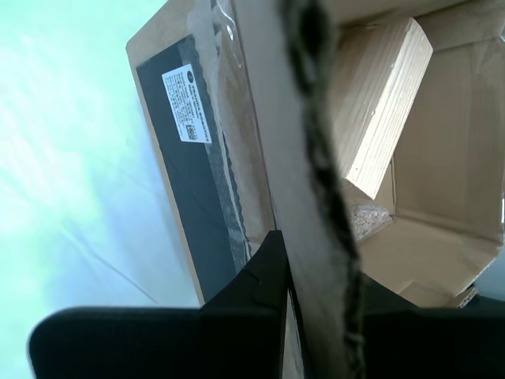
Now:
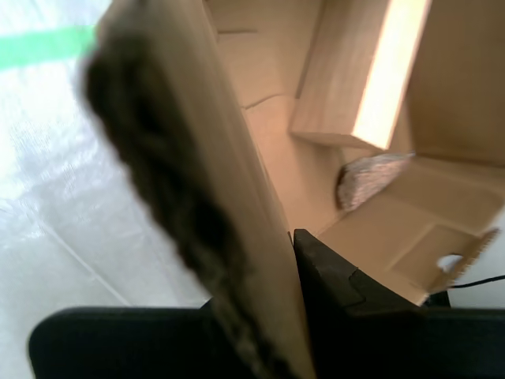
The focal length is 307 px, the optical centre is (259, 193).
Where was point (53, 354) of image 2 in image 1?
on the gripper
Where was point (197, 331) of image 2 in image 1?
on the gripper
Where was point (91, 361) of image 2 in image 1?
on the gripper
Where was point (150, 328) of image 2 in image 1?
on the gripper
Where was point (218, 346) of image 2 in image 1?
on the gripper
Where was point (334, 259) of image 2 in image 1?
on the gripper
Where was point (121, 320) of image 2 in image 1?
on the gripper
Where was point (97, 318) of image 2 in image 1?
on the gripper
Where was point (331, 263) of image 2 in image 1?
on the gripper
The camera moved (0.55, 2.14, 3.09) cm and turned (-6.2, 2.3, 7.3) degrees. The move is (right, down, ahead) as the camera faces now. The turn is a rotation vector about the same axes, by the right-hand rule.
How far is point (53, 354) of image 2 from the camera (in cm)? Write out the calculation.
In image 1: it moves with the camera, so can't triangulate
Depth ≈ 3.3 cm
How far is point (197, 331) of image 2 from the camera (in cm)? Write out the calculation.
In image 1: it moves with the camera, so can't triangulate
Depth ≈ 3.2 cm
